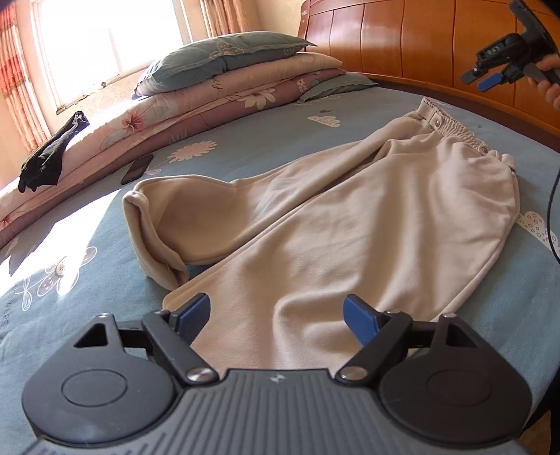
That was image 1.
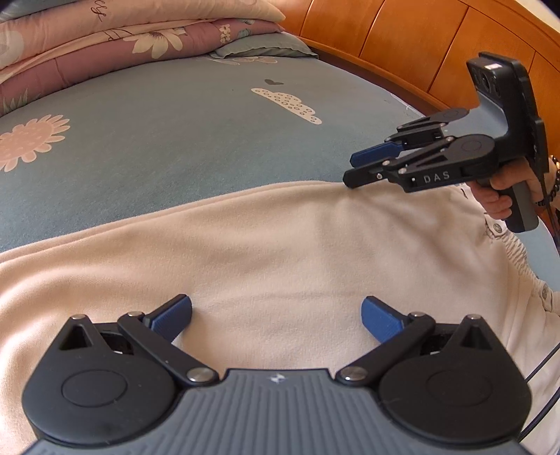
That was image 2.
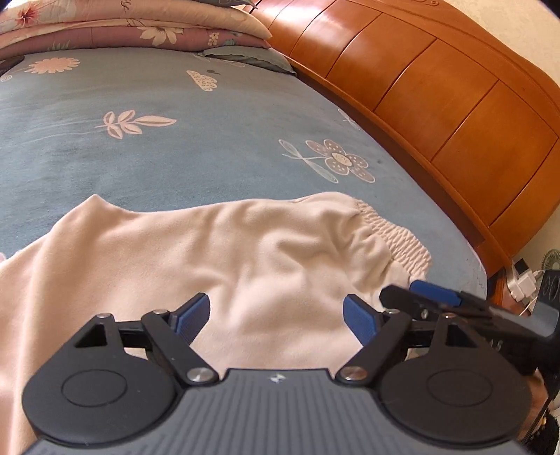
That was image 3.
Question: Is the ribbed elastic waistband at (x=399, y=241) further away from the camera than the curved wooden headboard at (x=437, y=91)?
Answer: no

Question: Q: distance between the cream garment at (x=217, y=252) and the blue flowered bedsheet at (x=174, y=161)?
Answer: ~145 mm

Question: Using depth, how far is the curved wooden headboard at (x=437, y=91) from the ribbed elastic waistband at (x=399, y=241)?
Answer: ~623 mm

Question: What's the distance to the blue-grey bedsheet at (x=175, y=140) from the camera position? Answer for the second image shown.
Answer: ~245 mm

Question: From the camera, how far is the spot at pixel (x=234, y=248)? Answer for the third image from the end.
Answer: ~326 mm

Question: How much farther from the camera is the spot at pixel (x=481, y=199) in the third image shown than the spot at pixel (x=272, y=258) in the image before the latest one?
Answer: 375 mm

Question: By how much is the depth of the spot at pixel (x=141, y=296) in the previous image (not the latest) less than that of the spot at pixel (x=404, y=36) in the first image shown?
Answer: 608 mm

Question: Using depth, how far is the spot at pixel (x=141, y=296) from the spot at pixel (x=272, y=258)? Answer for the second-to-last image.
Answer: ~86 mm

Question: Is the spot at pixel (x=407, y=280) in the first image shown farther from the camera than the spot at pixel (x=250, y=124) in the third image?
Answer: no

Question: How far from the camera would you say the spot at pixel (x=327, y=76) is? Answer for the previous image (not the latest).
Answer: ~589 mm

